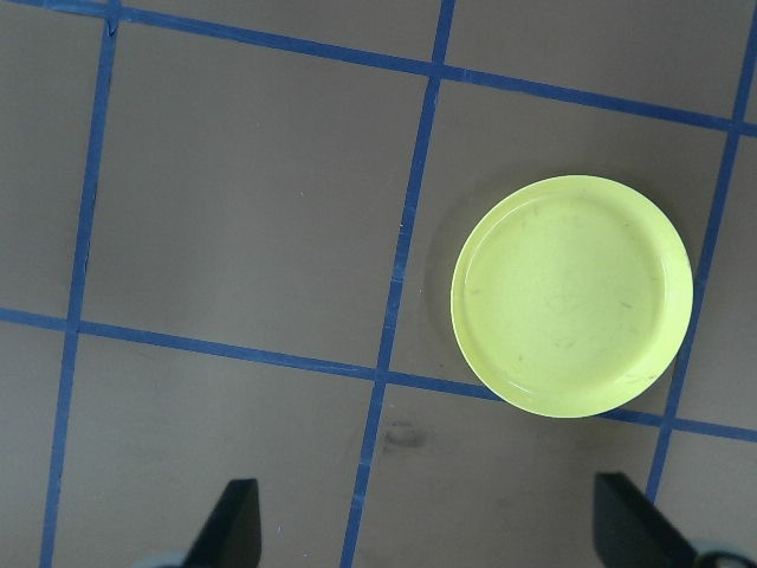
width of the yellow plate?
Options: 18.3 centimetres | 38.8 centimetres
18.3 centimetres
Tell me the distance from the viewpoint to the yellow plate.
Options: 42.1 centimetres | 24.9 centimetres
42.1 centimetres
